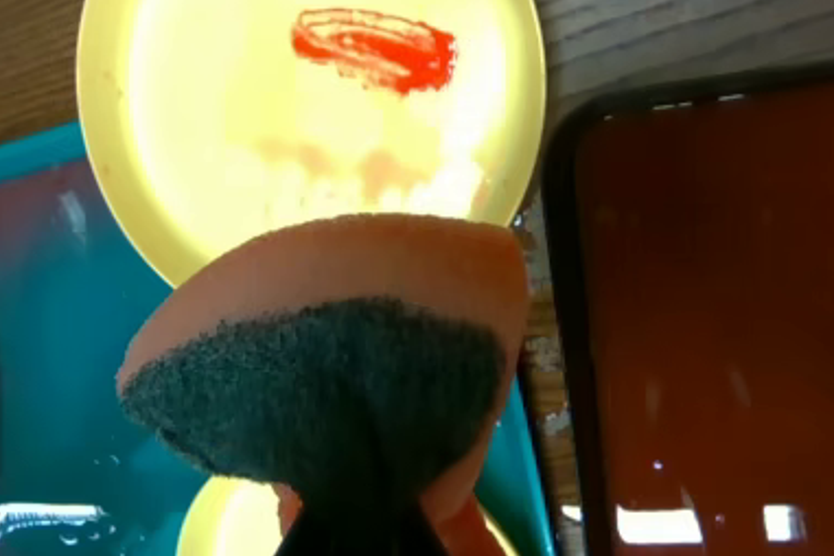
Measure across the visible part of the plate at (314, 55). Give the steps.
True size ≈ 18.3 cm
Edges: (79, 99), (535, 14)
Size in pixels = sqrt((535 - 79)^2 + (99 - 14)^2) = 464 px
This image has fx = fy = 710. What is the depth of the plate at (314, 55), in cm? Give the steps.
Distance = focal length * true size / size in pixels = 710 * 18.3 / 464 = 28.0 cm
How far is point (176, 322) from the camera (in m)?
0.09
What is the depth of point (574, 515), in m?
0.30
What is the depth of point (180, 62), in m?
0.29
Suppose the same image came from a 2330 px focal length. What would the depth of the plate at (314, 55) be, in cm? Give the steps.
Distance = focal length * true size / size in pixels = 2330 * 18.3 / 464 = 91.9 cm
